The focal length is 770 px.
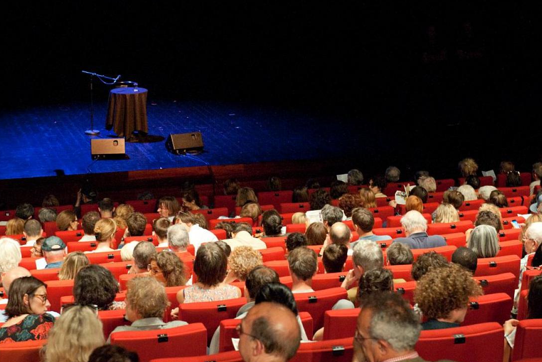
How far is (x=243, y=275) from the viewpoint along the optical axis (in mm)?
5544

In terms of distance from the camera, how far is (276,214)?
7.98 metres

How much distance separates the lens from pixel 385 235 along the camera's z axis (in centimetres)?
783

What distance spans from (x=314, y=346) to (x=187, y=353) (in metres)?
0.72

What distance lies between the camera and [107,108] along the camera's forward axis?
17109 millimetres

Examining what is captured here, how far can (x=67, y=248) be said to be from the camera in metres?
7.86

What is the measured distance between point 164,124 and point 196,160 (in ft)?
9.71

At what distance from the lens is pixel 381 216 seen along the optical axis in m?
9.69

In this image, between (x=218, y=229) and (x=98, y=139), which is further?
(x=98, y=139)

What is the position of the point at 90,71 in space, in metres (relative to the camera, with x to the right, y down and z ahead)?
(-4.67, -2.83, 19.75)

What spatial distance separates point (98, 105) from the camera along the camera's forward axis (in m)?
18.5

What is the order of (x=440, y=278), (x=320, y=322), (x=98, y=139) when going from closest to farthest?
(x=440, y=278)
(x=320, y=322)
(x=98, y=139)

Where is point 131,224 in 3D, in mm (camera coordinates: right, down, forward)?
(-1464, 459, 8063)

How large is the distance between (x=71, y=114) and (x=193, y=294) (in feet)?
42.6

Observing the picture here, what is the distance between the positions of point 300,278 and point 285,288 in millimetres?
1087

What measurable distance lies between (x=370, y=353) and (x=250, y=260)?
7.28 feet

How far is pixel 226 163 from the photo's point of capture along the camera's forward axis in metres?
13.8

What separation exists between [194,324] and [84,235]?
15.6 feet

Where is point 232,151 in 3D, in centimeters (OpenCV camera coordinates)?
(-73, -55, 1451)

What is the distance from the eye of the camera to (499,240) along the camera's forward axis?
7610mm

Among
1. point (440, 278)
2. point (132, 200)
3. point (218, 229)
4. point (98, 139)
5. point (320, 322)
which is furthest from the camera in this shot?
point (98, 139)

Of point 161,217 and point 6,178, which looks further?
point 6,178

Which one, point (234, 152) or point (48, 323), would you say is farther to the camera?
point (234, 152)
